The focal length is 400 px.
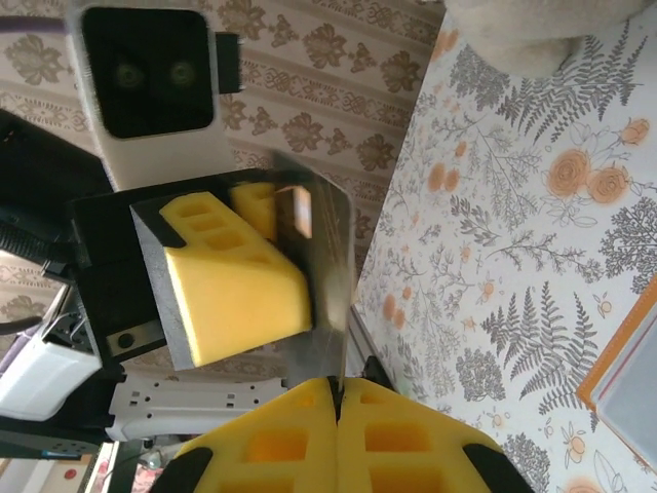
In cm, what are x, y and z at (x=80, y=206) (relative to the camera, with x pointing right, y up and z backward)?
(-8.5, 1.3, -13.5)

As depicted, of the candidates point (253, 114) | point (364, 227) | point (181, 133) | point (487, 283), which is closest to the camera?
point (181, 133)

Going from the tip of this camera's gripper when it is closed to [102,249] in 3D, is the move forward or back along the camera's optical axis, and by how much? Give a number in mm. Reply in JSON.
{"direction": "forward", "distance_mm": 48}

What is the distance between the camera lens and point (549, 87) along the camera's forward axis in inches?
14.51

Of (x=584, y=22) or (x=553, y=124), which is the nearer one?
(x=584, y=22)

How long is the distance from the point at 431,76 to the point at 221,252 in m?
0.59

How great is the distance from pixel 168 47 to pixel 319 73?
22.33 inches

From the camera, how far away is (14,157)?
0.590ft

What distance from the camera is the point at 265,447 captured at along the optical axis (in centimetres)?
7.1

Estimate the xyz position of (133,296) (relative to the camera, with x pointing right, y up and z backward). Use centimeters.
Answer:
(-7.6, -1.9, -15.3)

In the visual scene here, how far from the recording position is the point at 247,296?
102mm

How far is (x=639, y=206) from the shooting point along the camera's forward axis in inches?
10.68

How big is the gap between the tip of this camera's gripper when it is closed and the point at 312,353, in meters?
0.02

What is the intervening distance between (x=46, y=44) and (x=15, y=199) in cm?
51.9

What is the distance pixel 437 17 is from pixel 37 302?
859 mm

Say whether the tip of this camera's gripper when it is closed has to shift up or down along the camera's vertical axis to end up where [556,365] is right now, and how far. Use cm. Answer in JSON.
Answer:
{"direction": "down", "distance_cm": 5.7}

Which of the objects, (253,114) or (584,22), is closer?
(584,22)

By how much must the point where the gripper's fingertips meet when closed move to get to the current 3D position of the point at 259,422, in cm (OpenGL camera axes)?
(-1.4, 0.5, 2.3)

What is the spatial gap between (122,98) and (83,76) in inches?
0.49

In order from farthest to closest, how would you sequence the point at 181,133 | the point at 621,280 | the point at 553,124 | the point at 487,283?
the point at 487,283, the point at 553,124, the point at 621,280, the point at 181,133

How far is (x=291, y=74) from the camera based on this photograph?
653mm

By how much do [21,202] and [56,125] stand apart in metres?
0.51

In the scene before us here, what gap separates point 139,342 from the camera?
0.525 feet

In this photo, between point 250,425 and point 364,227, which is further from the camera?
point 364,227

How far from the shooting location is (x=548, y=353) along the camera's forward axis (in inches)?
12.58

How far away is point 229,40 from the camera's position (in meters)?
0.15

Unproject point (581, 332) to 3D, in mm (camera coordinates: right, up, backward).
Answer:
(186, -64, -295)
